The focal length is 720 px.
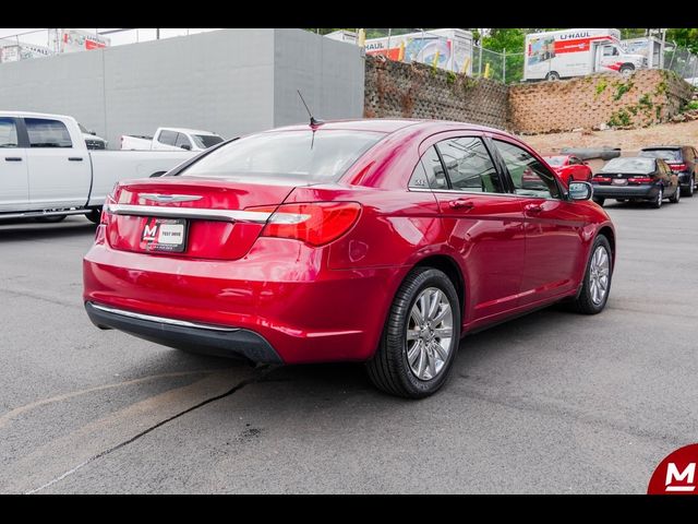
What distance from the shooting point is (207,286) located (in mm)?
3547

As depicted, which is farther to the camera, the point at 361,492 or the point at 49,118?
the point at 49,118

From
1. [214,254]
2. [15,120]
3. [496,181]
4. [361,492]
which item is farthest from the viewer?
[15,120]

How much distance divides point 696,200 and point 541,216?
65.5 feet

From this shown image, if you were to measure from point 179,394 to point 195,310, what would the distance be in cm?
82

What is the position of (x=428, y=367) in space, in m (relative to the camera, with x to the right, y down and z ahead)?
(0.45, 0.60, 4.11)

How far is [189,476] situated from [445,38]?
3378 centimetres

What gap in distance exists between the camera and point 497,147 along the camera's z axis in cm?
512

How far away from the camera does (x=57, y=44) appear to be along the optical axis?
106 ft

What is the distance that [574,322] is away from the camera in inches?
239

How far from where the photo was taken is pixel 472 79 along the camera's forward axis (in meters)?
33.9

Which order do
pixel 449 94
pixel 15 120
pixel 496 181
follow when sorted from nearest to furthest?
pixel 496 181, pixel 15 120, pixel 449 94

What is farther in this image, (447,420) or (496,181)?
(496,181)

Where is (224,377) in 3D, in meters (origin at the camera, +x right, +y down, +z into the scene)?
(-0.78, 0.72, 4.47)

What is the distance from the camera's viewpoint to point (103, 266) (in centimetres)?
400

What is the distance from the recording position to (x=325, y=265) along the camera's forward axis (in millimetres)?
3482

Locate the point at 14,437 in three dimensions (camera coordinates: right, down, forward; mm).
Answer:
(-1647, 862, 3533)

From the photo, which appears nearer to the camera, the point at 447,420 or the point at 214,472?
the point at 214,472

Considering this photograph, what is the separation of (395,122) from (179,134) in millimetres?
16918

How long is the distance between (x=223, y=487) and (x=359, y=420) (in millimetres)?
958

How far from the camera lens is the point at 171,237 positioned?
3.76 m

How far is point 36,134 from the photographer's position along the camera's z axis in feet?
37.9

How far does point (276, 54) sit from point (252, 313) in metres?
19.6
